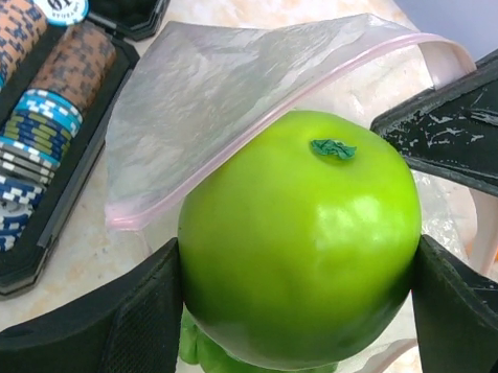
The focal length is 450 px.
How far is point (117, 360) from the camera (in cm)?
8.7
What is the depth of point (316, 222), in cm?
11.1
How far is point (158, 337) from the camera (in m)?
0.111
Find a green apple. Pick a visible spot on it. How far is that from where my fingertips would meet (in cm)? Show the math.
Where the fingertips would meet: at (303, 247), depth ≈ 14.9 cm
Green apple: at (300, 219), depth ≈ 11.1 cm
Ahead = object depth - fingertip depth = 11.1 - 14.9 = -3.8 cm
Right of the fingertips ≈ -0.1 cm
Down from the fingertips ≈ -1.2 cm
Distance = √(ahead² + right² + down²) = √((-3.8)² + (-0.1)² + (-1.2)²) = 4.0 cm
